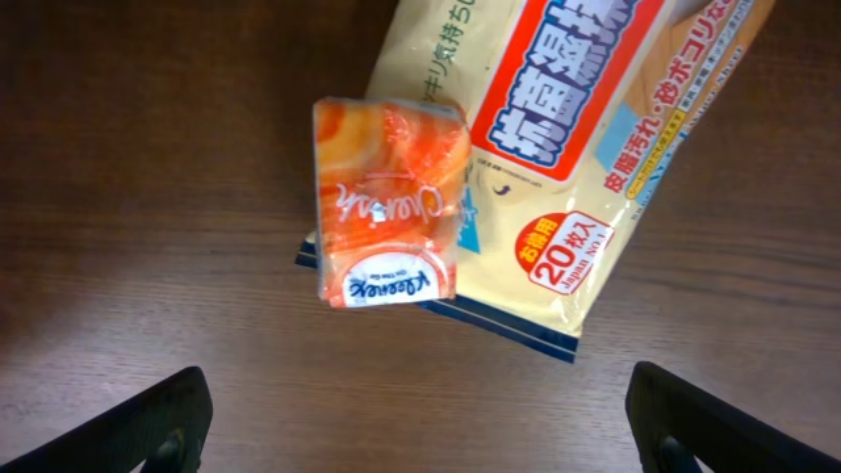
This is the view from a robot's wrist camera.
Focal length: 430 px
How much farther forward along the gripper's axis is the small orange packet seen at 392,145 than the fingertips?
0.072 m forward.
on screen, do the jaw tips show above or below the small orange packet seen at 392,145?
Below.
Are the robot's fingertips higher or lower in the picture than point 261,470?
Higher.
